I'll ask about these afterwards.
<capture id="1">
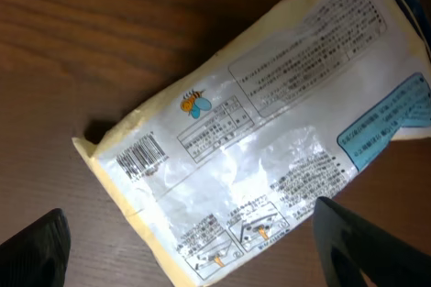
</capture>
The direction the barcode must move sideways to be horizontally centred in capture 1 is right.
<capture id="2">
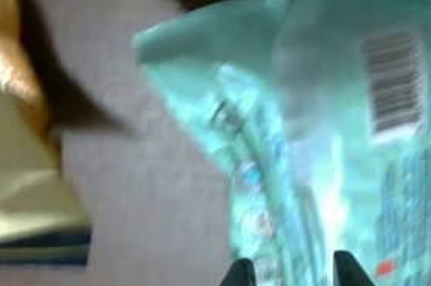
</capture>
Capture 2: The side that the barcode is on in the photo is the right.
